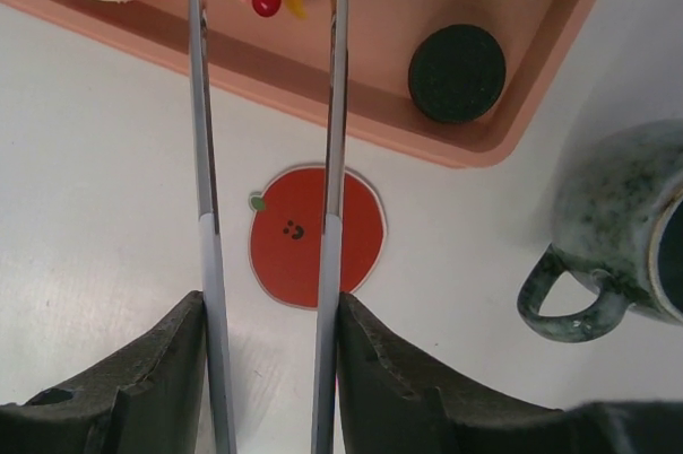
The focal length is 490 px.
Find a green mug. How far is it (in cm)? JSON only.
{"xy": [651, 243], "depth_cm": 19.9}
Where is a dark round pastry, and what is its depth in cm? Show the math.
Pixel: (458, 64)
Edges: (456, 25), (456, 123)
Size in the image = 123 - 25 = 98 px
Physical size ~ 4.6 cm
Depth = focal length * physical size / size in the image = 490 * 4.6 / 98 = 23.0 cm
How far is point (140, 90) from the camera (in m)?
0.270
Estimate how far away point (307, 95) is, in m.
0.236
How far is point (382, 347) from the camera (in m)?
0.099
